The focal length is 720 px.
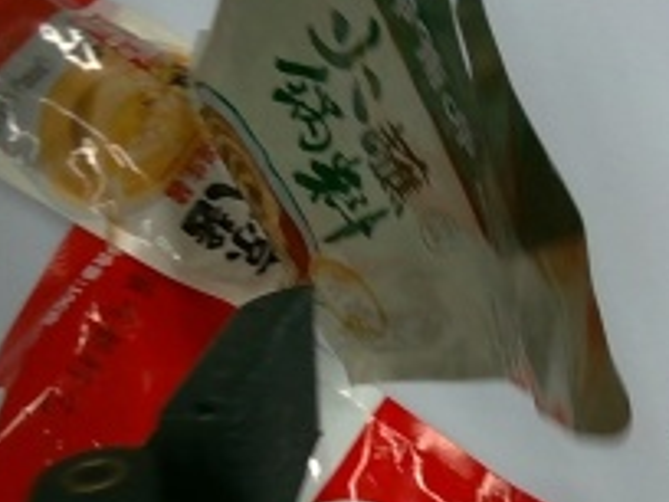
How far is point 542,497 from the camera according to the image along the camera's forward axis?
10.51 inches

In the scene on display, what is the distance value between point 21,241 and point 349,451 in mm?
135

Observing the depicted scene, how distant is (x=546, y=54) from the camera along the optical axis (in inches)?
13.29

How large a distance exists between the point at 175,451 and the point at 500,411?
22.4cm

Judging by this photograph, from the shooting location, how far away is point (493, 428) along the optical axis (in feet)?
0.893

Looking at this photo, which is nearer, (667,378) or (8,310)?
(8,310)

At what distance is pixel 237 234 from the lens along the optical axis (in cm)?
26.7

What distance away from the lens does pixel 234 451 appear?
0.230ft

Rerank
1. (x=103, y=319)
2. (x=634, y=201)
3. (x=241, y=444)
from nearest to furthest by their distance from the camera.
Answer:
(x=241, y=444) → (x=103, y=319) → (x=634, y=201)

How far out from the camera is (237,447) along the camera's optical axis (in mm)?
70

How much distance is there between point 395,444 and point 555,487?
0.227 feet

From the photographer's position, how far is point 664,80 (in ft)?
1.139

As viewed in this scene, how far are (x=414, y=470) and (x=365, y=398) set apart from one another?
32 mm

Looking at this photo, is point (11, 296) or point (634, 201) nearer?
point (11, 296)

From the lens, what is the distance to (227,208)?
0.875 feet

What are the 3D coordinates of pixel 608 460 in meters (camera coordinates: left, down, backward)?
(-0.113, 0.087, -0.277)

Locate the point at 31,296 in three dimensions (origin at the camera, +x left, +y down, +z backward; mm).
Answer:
(100, 16, -254)
